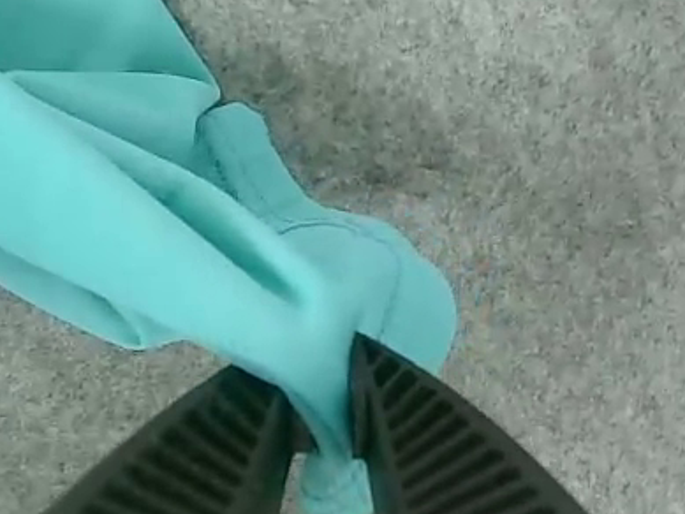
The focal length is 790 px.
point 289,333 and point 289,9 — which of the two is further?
point 289,9

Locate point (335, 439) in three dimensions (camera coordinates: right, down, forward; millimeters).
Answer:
(-1, 29, 129)

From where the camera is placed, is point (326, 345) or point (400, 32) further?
point (400, 32)

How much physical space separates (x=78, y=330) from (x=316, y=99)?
107 millimetres

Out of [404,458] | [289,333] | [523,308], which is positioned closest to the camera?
[404,458]

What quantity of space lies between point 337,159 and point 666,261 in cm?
14.4

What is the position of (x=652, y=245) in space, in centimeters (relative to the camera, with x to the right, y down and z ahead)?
(12.3, -0.4, 31.0)

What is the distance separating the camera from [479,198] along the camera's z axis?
287 millimetres

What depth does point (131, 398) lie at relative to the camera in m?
0.273

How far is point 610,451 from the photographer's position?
32.8cm

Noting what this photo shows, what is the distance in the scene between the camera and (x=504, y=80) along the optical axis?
278 mm

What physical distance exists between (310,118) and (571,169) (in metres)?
0.102

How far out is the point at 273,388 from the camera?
122mm

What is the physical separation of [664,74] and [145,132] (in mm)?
193

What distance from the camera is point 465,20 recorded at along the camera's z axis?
0.270 metres

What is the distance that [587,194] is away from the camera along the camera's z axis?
0.298 m

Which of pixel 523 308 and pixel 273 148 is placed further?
pixel 523 308

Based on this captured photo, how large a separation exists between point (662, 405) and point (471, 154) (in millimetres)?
142

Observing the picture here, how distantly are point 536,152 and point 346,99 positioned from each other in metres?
0.075

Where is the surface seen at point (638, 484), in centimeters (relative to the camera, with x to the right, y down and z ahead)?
(12.6, 9.7, 33.6)

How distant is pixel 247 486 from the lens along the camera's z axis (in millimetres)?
100

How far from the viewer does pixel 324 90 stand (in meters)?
0.265

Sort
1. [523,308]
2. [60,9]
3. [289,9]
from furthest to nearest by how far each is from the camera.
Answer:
[523,308] → [289,9] → [60,9]
